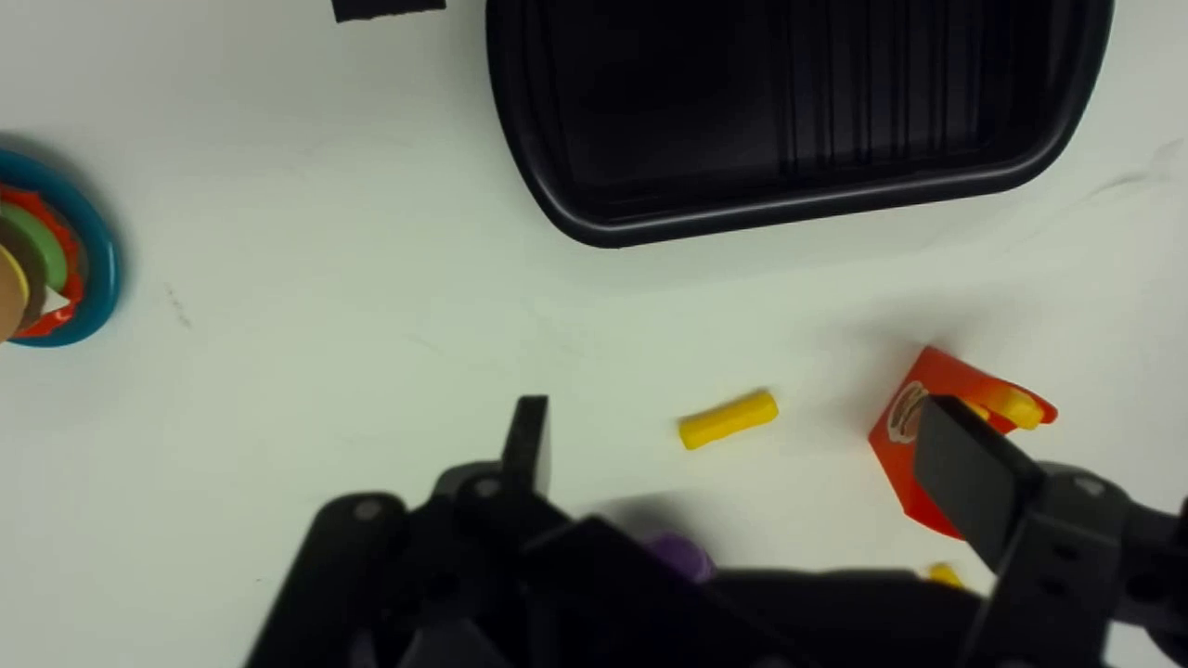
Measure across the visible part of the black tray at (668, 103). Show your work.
True size: about 25.2 cm
Edge pixels: (500, 123), (1077, 123)
Size in pixels = 1077 - 500 = 577 px
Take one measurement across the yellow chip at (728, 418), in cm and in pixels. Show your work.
True size: about 5.5 cm
Edge pixels: (679, 438), (776, 400)
Size in pixels = sqrt((776 - 679)^2 + (438 - 400)^2) = 104 px
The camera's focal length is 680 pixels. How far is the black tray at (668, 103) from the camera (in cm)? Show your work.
Depth = focal length * true size / size in pixels = 680 * 25.2 / 577 = 29.7 cm
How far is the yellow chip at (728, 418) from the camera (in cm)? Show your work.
Depth = focal length * true size / size in pixels = 680 * 5.5 / 104 = 36.0 cm
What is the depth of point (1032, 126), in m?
0.307
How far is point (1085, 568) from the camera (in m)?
0.088
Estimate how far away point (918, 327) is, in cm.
35.8
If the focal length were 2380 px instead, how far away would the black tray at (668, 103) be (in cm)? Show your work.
Depth = focal length * true size / size in pixels = 2380 * 25.2 / 577 = 103.9 cm
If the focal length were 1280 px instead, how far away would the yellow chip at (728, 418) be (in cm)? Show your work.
Depth = focal length * true size / size in pixels = 1280 * 5.5 / 104 = 67.7 cm
